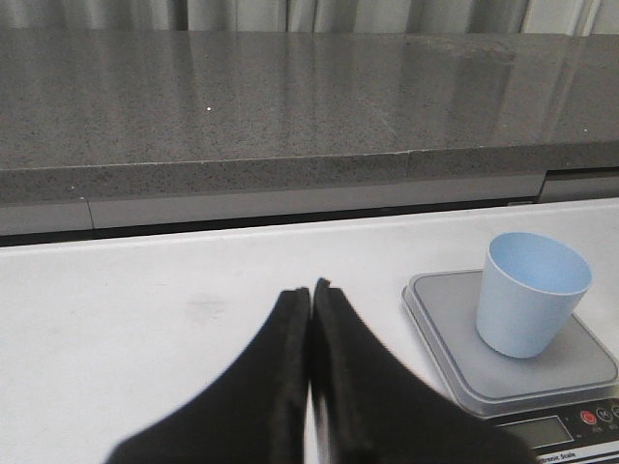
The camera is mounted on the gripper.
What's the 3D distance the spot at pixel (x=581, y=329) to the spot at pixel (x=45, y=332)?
Roughly 48.0 centimetres.

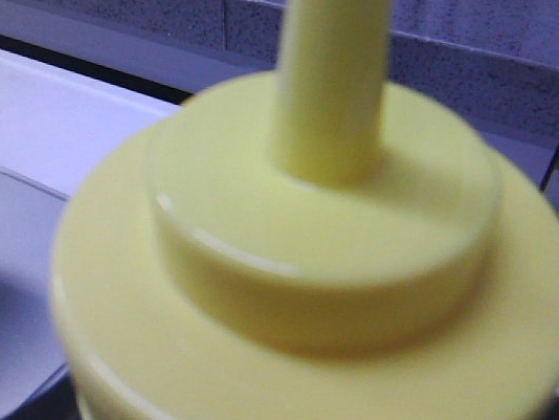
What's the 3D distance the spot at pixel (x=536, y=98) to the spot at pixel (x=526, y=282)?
Roughly 25.1 centimetres.

